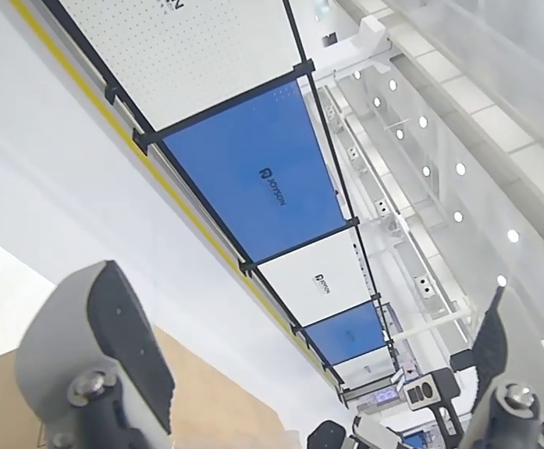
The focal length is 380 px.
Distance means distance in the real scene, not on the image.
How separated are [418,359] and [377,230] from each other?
2.95m

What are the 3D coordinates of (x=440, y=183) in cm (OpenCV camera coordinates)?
(410.3, -102.9, 889.2)

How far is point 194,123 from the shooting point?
248.2 cm

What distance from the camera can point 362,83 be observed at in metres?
9.63

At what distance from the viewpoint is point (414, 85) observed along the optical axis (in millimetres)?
9200

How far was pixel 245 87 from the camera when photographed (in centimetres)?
237.2

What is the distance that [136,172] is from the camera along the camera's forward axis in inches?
90.79

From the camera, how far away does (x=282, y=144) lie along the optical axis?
2682 millimetres

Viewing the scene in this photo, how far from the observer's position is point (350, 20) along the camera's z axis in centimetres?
912.9

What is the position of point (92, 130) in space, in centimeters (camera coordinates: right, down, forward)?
(-89.4, -46.8, 200.2)

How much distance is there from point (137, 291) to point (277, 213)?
1.56 m

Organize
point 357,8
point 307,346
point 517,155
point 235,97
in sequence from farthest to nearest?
point 357,8, point 517,155, point 307,346, point 235,97

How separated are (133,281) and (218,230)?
1558 mm

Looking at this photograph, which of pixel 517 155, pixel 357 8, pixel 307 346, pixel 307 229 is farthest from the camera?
pixel 357 8

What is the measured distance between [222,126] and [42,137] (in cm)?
113.9

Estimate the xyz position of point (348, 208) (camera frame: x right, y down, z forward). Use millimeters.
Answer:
(661, -136, 3199)

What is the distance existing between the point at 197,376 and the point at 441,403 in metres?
0.26

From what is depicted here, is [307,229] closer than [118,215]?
No

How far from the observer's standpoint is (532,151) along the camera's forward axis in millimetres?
7084

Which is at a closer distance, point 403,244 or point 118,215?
point 118,215

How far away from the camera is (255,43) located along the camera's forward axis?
7.244ft

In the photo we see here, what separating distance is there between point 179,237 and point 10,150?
1200 mm

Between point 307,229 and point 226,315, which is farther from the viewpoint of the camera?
point 307,229
